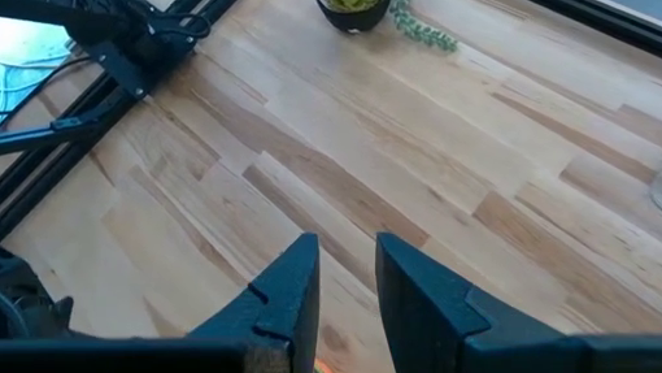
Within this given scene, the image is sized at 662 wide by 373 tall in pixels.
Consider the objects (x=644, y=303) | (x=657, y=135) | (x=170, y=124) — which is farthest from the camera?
(x=170, y=124)

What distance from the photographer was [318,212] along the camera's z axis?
50.3 cm

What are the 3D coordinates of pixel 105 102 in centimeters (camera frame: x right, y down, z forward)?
(-33.4, -12.5, 60.8)

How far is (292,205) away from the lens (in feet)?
1.684

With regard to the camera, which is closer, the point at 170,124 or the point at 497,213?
the point at 497,213

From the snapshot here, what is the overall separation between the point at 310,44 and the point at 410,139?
20.5 centimetres

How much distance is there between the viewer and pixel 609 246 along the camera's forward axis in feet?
1.409

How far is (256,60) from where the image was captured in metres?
0.601

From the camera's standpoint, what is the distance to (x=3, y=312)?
220mm

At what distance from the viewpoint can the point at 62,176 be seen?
1.980 feet

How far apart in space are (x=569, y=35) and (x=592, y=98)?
87 millimetres

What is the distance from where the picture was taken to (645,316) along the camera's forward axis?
404mm

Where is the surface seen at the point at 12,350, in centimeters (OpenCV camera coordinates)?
(-2.7, 1.4, 3.4)

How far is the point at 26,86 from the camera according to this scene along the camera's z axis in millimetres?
684

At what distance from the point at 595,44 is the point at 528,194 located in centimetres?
20.3

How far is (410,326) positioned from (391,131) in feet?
1.483

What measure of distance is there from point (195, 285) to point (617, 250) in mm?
455

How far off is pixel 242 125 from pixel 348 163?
0.525ft

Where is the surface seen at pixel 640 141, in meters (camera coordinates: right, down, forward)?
(0.325, -0.048, 0.455)

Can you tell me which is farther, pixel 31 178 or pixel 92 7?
pixel 31 178

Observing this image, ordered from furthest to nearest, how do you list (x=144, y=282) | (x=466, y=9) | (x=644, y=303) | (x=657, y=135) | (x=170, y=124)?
(x=170, y=124)
(x=466, y=9)
(x=144, y=282)
(x=657, y=135)
(x=644, y=303)

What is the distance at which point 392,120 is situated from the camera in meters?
0.523
